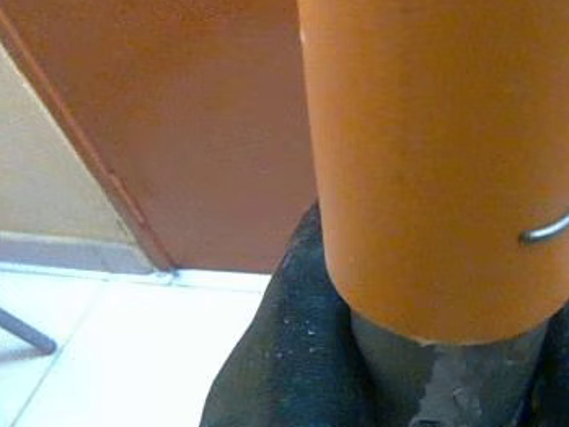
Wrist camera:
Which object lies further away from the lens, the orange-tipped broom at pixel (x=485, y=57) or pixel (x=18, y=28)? pixel (x=18, y=28)
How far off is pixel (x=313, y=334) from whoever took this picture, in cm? 6.5 centimetres
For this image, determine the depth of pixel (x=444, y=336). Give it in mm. 59 millimetres
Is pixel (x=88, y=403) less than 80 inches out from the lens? yes
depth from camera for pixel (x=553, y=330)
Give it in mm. 65 millimetres
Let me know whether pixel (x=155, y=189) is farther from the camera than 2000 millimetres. no
